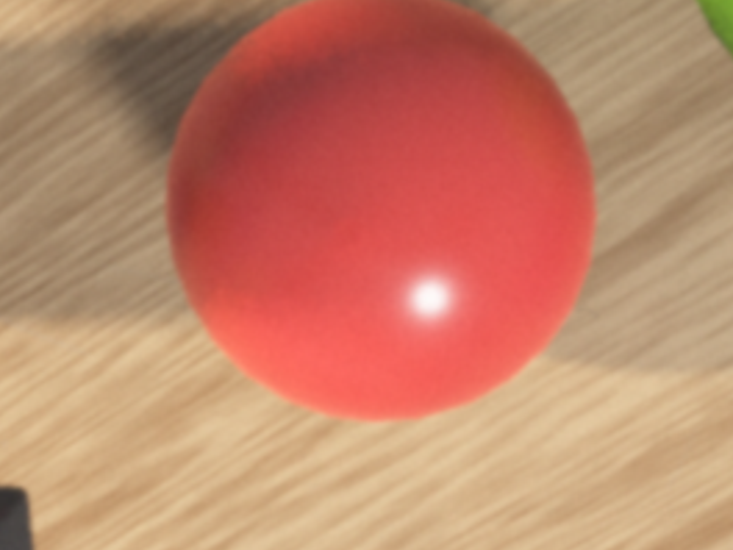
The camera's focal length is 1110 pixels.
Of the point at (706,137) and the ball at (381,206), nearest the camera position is the ball at (381,206).
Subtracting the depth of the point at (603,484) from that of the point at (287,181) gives -6.5 centimetres.
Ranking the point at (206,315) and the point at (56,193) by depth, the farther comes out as the point at (56,193).
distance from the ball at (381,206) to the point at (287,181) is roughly 1.3 centimetres
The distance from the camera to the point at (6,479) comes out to 23.1 centimetres.
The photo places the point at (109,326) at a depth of 22.2 centimetres.
